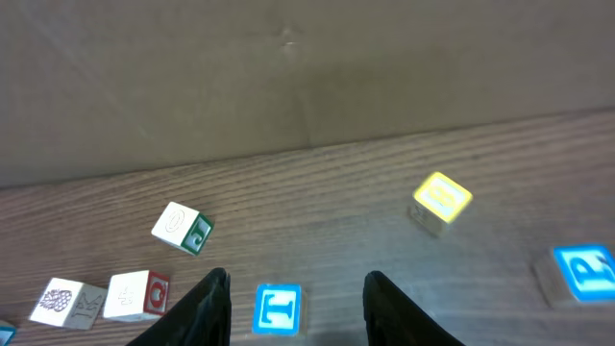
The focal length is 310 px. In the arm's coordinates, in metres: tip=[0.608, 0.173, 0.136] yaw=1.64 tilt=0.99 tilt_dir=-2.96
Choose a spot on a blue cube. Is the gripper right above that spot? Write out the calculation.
Blue cube: at (276, 321)
Where the gripper would land: (336, 328)
Offset right in the image ≈ -0.035 m
Offset up in the image ≈ 0.001 m
Image right, in the arm's axes = (cos(yaw), sin(yaw)) = (cos(1.64), sin(1.64)) = (-0.069, 0.998)
Image up, in the arm's axes = (-sin(yaw), cos(yaw)) = (-0.998, -0.069)
Move = offset right × image right + offset up × image up = -0.035 × (-0.069, 0.998) + 0.001 × (-0.998, -0.069) = (0.001, -0.035) m
Target = tip + move = (0.608, 0.173) + (0.001, -0.035) = (0.609, 0.138) m
Distance to move = √(0.001² + (-0.035)²) = 0.035 m
Lined up (within 0.02 m)? 0.035 ≥ 0.02, so no
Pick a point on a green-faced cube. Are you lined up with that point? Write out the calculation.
Green-faced cube: at (183, 227)
Where the gripper would land: (336, 328)
Offset right in the image ≈ -0.114 m
Offset up in the image ≈ 0.068 m
Image right, in the arm's axes = (cos(yaw), sin(yaw)) = (cos(1.64), sin(1.64)) = (-0.069, 0.998)
Image up, in the arm's axes = (-sin(yaw), cos(yaw)) = (-0.998, -0.069)
Move = offset right × image right + offset up × image up = -0.114 × (-0.069, 0.998) + 0.068 × (-0.998, -0.069) = (-0.060, -0.118) m
Target = tip + move = (0.608, 0.173) + (-0.060, -0.118) = (0.548, 0.055) m
Distance to move = √((-0.060)² + (-0.118)²) = 0.132 m
Lined up (within 0.02 m)? 0.132 ≥ 0.02, so no
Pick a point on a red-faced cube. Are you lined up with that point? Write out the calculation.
Red-faced cube: at (135, 304)
Where the gripper would land: (336, 328)
Offset right in the image ≈ -0.136 m
Offset up in the image ≈ 0.012 m
Image right, in the arm's axes = (cos(yaw), sin(yaw)) = (cos(1.64), sin(1.64)) = (-0.069, 0.998)
Image up, in the arm's axes = (-sin(yaw), cos(yaw)) = (-0.998, -0.069)
Move = offset right × image right + offset up × image up = -0.136 × (-0.069, 0.998) + 0.012 × (-0.998, -0.069) = (-0.003, -0.137) m
Target = tip + move = (0.608, 0.173) + (-0.003, -0.137) = (0.605, 0.036) m
Distance to move = √((-0.003)² + (-0.137)²) = 0.137 m
Lined up (within 0.02 m)? 0.137 ≥ 0.02, so no
